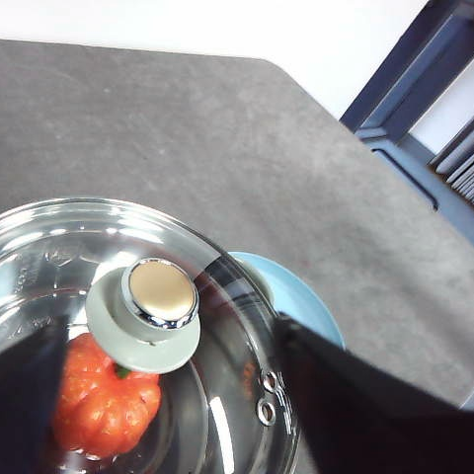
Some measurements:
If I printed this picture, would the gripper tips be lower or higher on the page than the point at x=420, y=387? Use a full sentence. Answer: In the picture, the gripper tips appear higher than the point at x=420, y=387.
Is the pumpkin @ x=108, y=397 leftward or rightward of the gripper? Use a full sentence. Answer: Horizontally, the pumpkin @ x=108, y=397 is offset from the gripper to the left.
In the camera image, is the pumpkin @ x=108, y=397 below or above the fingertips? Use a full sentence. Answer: In the camera image, the pumpkin @ x=108, y=397 is below the fingertips.
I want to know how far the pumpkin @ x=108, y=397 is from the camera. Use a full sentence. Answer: The pumpkin @ x=108, y=397 sits 28.6 cm from the camera.
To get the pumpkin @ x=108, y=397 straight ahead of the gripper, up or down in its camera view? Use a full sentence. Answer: To aim directly at the pumpkin @ x=108, y=397, the end effector must shift, in its own camera frame, down.
